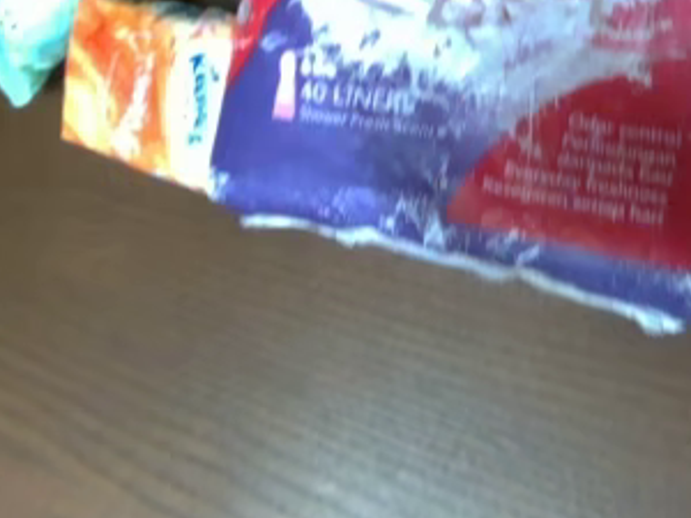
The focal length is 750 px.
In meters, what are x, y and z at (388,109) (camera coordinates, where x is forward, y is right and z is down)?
(0.174, 0.010, -0.035)

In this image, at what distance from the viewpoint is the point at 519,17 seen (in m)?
0.16

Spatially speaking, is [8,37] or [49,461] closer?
[8,37]

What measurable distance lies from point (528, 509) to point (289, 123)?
128 millimetres

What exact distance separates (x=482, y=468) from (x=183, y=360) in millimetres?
105

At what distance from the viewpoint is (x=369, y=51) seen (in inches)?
6.89

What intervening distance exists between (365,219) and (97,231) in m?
0.13

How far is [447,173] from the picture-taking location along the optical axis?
0.17 m

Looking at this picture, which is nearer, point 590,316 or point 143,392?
point 590,316

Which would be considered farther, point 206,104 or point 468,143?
point 206,104

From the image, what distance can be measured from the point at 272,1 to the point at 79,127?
9.0cm

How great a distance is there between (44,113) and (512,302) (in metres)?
0.19

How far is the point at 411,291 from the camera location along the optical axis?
9.09 inches

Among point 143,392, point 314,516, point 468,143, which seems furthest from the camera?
point 143,392

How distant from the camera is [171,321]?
259 millimetres

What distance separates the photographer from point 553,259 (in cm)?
16.7

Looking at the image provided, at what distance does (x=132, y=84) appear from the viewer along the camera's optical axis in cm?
22.8

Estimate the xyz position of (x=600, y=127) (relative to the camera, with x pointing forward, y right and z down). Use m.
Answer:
(0.157, 0.053, -0.028)

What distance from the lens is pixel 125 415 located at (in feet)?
0.87

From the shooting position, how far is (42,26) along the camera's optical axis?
245mm

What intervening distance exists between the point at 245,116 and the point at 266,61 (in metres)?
0.01

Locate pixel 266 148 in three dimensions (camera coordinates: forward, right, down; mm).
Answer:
(189, -20, -28)

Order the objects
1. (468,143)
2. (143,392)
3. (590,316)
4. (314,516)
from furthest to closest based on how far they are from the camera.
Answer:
(143,392), (314,516), (590,316), (468,143)
